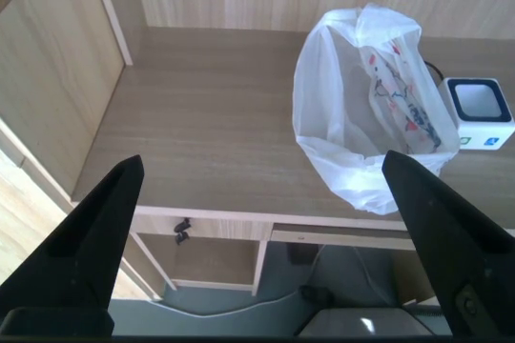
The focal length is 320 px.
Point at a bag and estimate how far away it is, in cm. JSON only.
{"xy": [369, 110], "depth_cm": 52.9}
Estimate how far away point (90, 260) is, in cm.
8.9
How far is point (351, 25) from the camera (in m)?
0.499
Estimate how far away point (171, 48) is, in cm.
67.1
